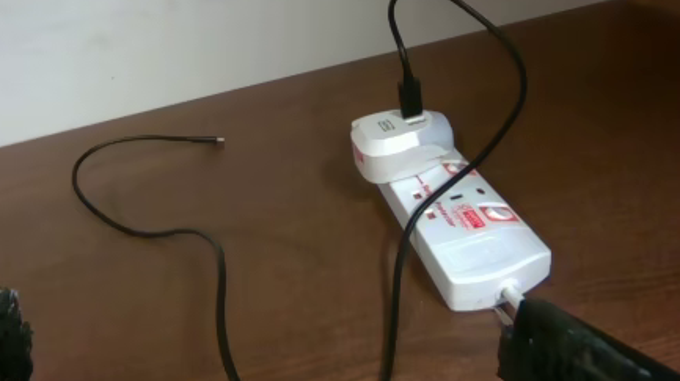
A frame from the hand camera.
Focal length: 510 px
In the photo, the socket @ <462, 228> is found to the right of the gripper.
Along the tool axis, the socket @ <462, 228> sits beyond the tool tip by 7.5 inches.
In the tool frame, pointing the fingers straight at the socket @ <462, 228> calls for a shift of 4.6 inches right and 4.4 inches down.
